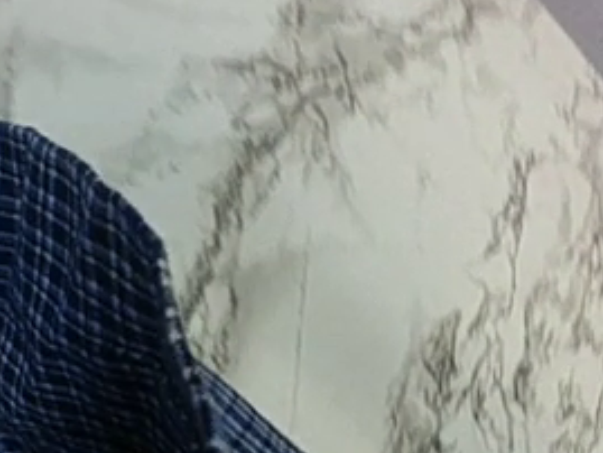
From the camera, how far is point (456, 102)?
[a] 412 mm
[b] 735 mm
[a]

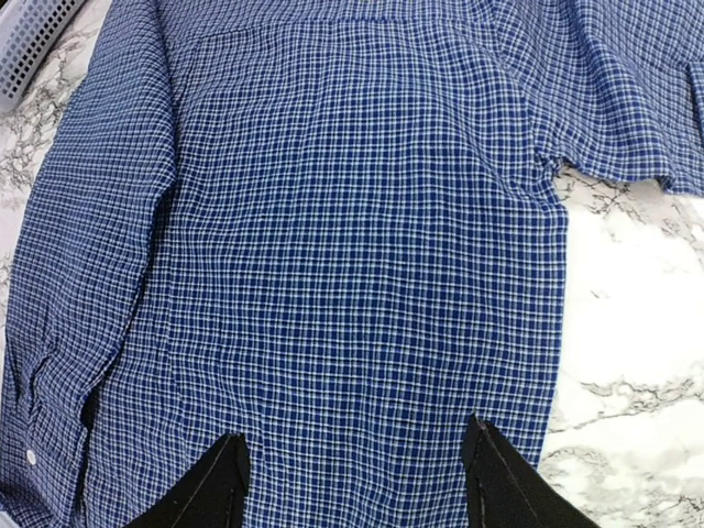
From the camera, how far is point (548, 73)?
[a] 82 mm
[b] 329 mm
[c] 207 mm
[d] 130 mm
[c]

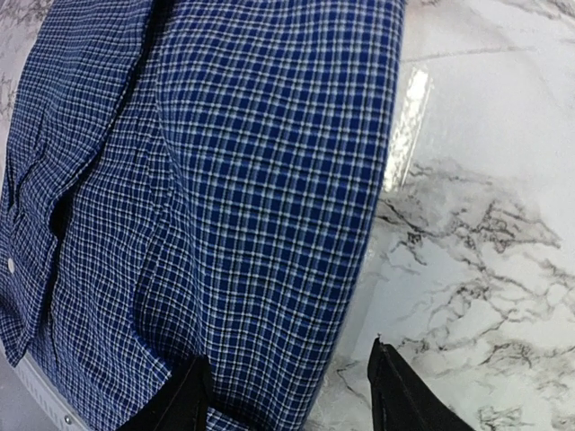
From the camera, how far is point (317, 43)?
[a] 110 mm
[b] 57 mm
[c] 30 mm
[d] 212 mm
[a]

